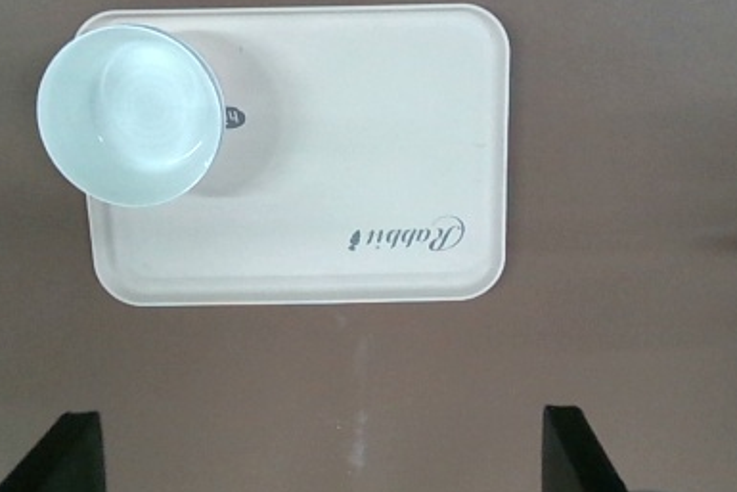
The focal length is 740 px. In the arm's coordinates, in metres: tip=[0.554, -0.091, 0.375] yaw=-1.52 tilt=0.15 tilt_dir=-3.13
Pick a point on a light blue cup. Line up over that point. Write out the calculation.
Light blue cup: at (131, 100)
Where the gripper would land: (361, 101)
Offset right in the picture ≈ -0.160 m
Offset up in the picture ≈ 0.007 m
Picture right, in the arm's axes = (cos(yaw), sin(yaw)) = (cos(-1.52), sin(-1.52)) = (0.051, -0.999)
Picture up, in the arm's axes = (-sin(yaw), cos(yaw)) = (0.999, 0.051)
Move = offset right × picture right + offset up × picture up = -0.160 × (0.051, -0.999) + 0.007 × (0.999, 0.051) = (-0.001, 0.160) m
Target = tip + move = (0.554, -0.091) + (-0.001, 0.160) = (0.553, 0.069) m
Length of the move = √((-0.001)² + 0.160²) = 0.160 m
Lined up before moving (within 0.02 m)? 0.160 ≥ 0.02, so no
